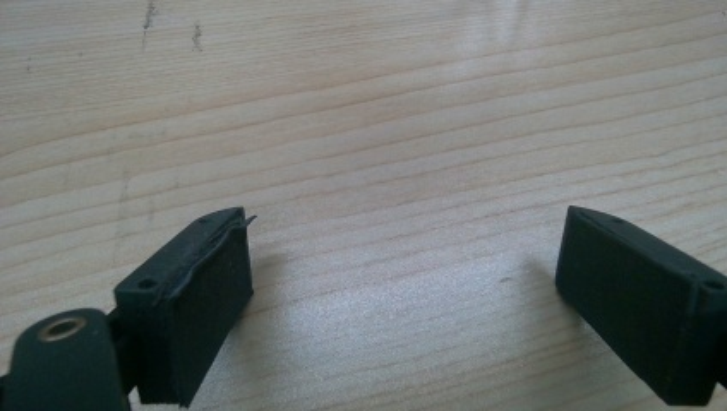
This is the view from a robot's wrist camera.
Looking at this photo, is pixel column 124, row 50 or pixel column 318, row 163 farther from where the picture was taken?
Pixel column 124, row 50

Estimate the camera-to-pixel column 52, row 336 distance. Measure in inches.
2.1 inches

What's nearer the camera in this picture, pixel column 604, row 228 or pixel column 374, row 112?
Pixel column 604, row 228

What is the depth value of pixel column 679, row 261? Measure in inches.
2.6 inches

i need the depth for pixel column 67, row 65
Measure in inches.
5.7 inches

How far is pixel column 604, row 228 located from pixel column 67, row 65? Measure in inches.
7.4 inches

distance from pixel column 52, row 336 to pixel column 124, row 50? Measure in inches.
5.2 inches

